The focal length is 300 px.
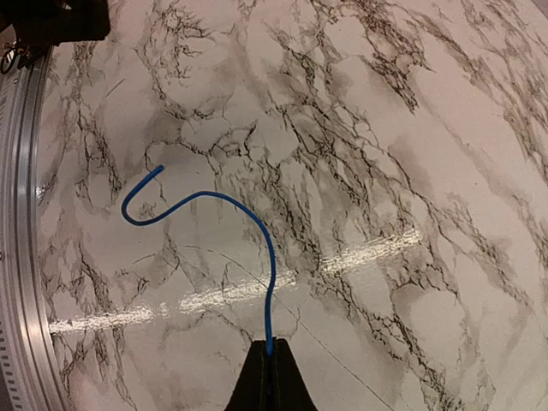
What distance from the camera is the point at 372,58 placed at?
0.776 ft

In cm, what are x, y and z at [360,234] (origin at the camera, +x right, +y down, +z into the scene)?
(6.6, 2.2, 20.3)

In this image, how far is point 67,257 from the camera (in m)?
0.232

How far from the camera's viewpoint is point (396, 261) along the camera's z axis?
0.195 m

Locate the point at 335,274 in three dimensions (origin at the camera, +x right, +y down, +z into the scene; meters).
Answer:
(0.048, 0.050, 0.199)

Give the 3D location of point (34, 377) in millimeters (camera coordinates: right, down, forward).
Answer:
(-250, 187, 210)

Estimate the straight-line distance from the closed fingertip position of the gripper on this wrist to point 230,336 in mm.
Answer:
117

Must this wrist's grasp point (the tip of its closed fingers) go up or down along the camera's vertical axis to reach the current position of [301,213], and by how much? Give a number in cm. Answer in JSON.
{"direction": "up", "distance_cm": 4.4}

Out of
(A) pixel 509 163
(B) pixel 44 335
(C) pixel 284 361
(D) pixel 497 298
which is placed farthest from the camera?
(B) pixel 44 335

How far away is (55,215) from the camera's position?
0.245 meters

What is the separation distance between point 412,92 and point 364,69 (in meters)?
0.047

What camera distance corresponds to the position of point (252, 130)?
234 millimetres

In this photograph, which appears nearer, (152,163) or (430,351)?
(430,351)

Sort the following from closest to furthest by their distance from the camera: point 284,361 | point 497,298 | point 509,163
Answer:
point 284,361, point 497,298, point 509,163

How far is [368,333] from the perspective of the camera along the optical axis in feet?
0.610

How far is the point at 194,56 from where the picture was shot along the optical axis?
0.264m

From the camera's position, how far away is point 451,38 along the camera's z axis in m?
0.232

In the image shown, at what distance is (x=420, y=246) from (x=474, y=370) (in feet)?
0.374

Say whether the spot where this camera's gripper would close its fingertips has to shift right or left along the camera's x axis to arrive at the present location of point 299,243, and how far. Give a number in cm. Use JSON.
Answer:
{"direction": "right", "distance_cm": 2.2}

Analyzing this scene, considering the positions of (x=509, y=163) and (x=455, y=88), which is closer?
(x=509, y=163)

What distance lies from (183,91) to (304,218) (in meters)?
0.161

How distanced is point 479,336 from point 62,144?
433 millimetres

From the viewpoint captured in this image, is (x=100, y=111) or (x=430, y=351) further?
(x=100, y=111)

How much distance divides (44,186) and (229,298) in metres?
0.234

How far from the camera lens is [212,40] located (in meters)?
0.266

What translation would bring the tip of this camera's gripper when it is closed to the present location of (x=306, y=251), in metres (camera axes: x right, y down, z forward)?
(0.027, -0.018, 0.112)
